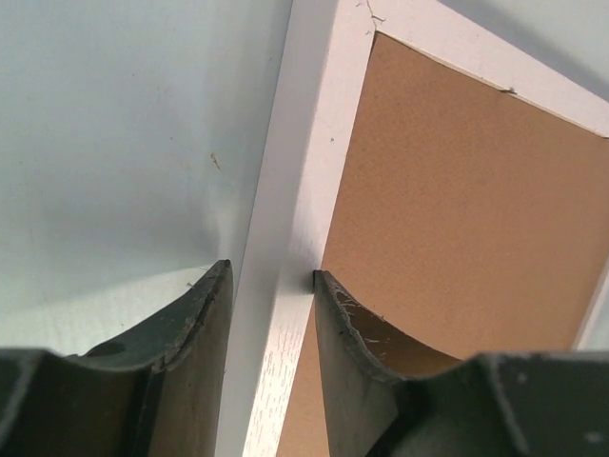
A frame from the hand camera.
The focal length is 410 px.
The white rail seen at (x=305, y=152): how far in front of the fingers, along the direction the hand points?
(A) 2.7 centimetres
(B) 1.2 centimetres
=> (A) 2.7 centimetres
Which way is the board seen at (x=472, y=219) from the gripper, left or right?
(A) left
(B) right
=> (B) right
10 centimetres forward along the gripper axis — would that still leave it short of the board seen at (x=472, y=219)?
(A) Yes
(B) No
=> (B) No
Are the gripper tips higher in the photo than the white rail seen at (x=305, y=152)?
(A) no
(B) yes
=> (A) no
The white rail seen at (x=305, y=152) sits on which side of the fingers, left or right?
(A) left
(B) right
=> (B) right
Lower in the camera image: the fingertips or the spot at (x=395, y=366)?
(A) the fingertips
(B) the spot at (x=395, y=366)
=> (B) the spot at (x=395, y=366)
